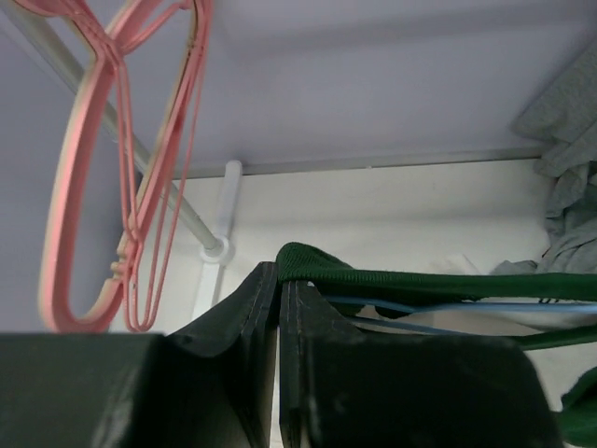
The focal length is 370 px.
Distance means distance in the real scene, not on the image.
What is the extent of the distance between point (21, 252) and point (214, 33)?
0.407 meters

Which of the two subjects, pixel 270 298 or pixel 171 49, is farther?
pixel 171 49

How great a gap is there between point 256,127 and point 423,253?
1.199 ft

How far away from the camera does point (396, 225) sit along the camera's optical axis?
63.7cm

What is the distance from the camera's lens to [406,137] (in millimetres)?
670

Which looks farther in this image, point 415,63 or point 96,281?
point 96,281

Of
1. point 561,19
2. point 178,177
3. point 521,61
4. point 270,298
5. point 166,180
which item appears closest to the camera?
point 270,298

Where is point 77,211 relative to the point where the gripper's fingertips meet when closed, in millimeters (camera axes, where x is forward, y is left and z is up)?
(95, 141, 29)

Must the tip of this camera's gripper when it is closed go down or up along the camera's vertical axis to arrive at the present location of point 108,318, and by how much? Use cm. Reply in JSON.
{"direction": "down", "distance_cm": 5.3}

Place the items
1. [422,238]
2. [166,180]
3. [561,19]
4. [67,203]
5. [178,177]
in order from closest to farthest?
[67,203] → [166,180] → [561,19] → [422,238] → [178,177]

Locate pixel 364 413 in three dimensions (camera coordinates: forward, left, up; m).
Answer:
(0.031, -0.006, -0.016)

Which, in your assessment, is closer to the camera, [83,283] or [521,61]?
[521,61]

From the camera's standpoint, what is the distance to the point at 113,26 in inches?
11.20

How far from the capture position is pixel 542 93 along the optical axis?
56.5 centimetres

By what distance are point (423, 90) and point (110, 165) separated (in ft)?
1.905

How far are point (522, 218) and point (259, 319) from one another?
0.644m

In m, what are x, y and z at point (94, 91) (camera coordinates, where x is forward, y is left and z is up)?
(0.258, 0.143, 0.099)

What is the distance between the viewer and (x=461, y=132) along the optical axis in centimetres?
65.0

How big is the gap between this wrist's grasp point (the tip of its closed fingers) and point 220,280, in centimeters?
51.2

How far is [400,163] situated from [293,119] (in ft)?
0.733

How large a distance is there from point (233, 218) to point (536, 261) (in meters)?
0.519

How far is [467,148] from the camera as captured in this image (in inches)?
26.85

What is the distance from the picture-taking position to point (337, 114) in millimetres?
624

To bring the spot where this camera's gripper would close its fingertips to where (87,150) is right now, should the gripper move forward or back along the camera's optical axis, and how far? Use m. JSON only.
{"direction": "forward", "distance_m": 0.103}

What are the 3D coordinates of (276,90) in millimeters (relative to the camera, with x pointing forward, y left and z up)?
(578, 29, 222)

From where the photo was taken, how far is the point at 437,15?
459mm

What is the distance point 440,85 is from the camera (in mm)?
559
